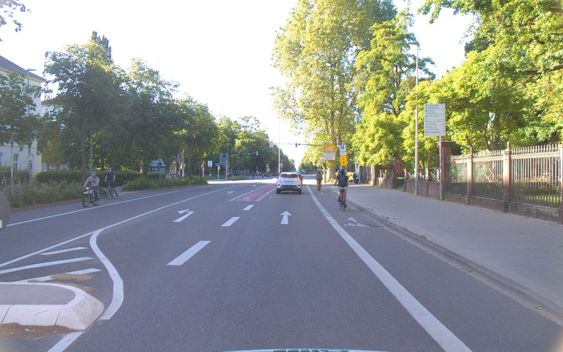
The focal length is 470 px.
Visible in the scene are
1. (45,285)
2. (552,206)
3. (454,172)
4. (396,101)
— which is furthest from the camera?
(396,101)

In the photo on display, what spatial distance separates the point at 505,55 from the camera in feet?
55.4

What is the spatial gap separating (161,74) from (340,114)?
3244 cm

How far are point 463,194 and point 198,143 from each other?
145 feet

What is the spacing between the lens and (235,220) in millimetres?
15479

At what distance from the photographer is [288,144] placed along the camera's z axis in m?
70.2

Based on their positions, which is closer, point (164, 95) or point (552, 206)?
point (552, 206)

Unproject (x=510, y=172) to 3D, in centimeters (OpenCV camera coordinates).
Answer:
(762, -2, 1607)

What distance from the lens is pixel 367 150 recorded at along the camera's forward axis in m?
44.0

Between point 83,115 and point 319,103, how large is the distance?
132 feet

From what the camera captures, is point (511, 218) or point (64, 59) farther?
point (64, 59)

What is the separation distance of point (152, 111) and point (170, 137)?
408 inches

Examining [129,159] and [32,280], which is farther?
[129,159]

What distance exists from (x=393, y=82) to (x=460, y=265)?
44424 millimetres

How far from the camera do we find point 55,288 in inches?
216

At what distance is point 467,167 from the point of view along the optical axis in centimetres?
2053

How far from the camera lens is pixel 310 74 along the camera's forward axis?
61904mm

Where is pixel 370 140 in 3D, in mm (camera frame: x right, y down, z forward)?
(7342, -2672, 41069)

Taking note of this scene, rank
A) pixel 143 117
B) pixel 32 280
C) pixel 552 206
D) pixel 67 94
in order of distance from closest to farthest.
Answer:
pixel 32 280, pixel 552 206, pixel 67 94, pixel 143 117

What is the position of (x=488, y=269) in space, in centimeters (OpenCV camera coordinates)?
(328, 148, 766)

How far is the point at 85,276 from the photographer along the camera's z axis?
6.92m

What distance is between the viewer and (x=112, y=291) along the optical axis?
20.4 feet

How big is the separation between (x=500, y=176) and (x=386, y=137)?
2369cm
